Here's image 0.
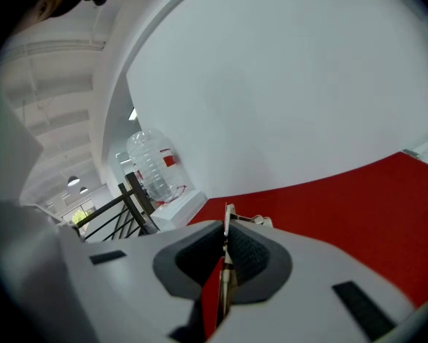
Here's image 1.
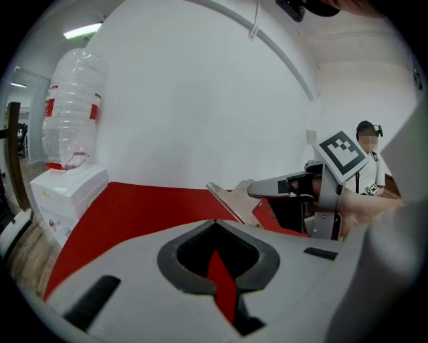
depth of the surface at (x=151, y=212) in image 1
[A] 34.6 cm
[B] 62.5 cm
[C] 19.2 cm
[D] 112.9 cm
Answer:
A
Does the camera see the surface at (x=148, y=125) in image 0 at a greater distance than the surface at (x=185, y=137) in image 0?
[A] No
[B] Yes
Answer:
B
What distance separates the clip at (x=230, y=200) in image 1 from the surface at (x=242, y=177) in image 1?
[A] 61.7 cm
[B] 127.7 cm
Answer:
A
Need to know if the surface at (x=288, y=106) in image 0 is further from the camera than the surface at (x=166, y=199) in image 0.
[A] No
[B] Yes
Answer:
A
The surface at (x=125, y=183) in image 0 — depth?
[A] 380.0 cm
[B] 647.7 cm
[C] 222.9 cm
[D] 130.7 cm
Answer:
A
